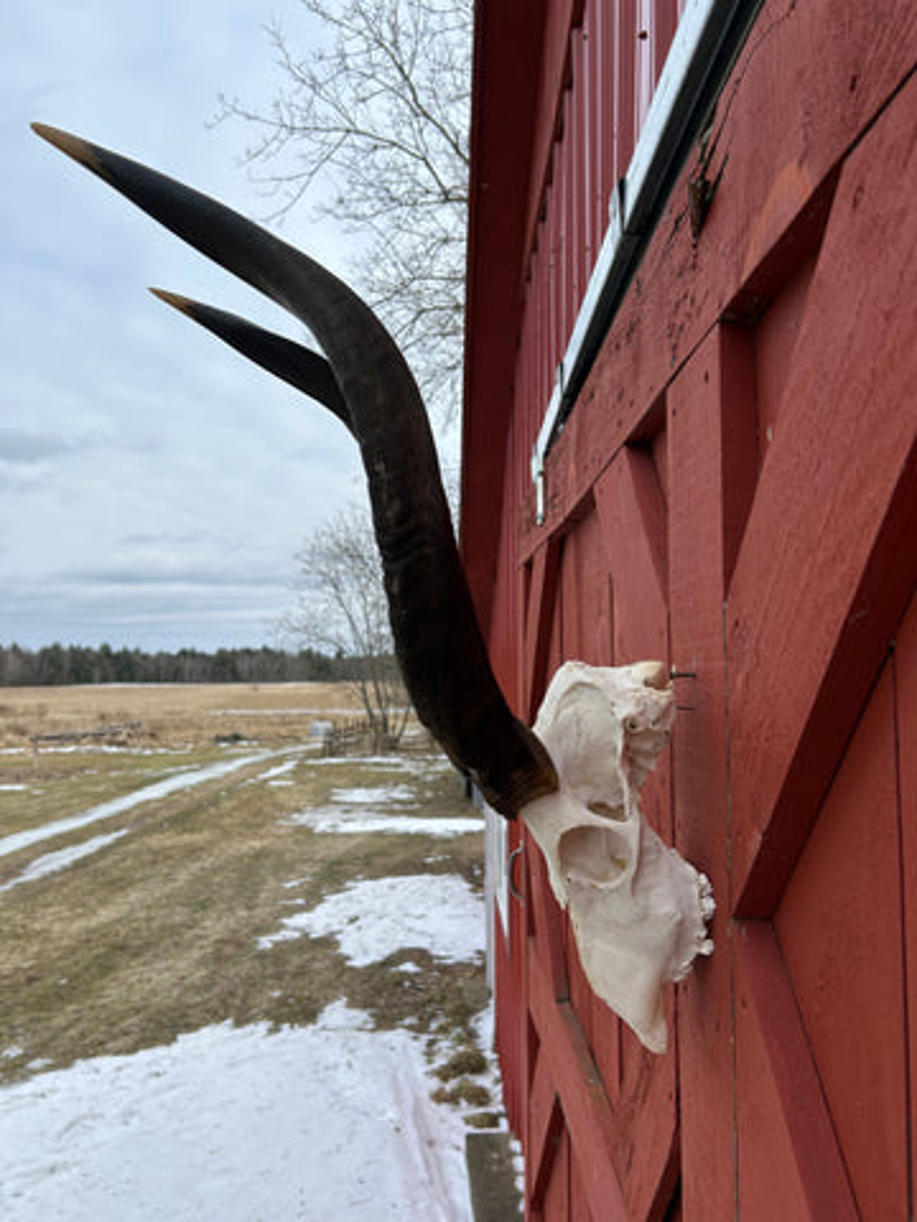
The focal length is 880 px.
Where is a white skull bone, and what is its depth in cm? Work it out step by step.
Location: (620, 841)
Opposite edges: (589, 668), (650, 1050)
Size in the image = √((650 - 589)² + (1050 - 668)²) = 387 px
Real size ≈ 32.1 cm
Distance = focal length · real size / size in the image = 880 · 32.1 / 387 = 73.0 cm
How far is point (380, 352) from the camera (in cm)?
62.4
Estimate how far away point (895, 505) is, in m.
0.477
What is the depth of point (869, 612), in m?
0.506
